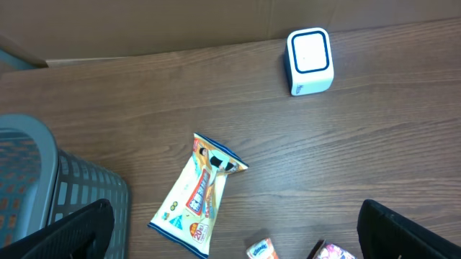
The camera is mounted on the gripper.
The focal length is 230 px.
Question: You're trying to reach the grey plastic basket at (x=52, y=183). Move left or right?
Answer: Left.

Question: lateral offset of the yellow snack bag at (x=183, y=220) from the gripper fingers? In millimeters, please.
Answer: Left by 95 mm.

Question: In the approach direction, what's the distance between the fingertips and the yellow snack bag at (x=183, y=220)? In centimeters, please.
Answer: About 26.5 cm.

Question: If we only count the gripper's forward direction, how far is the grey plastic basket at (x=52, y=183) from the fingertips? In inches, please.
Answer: About 5.0 in.

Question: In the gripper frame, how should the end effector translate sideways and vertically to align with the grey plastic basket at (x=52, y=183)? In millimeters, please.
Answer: Left by 191 mm, down by 88 mm.

